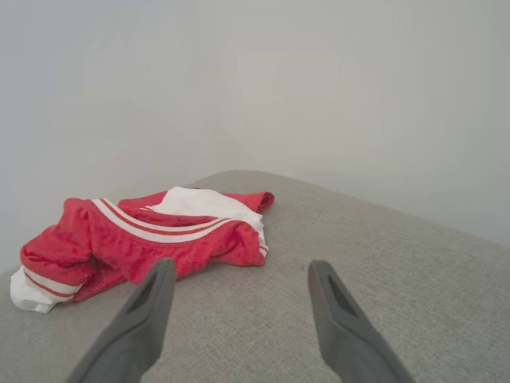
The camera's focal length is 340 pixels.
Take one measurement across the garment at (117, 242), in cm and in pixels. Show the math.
Real size ~ 25.5 cm
Edge pixels: (21, 264), (266, 209)
Size in the image = sqrt((266 - 21)**2 + (264 - 209)**2) = 251 px
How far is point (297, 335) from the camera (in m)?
0.237
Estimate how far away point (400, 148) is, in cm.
49.2
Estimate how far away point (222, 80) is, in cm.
77.4
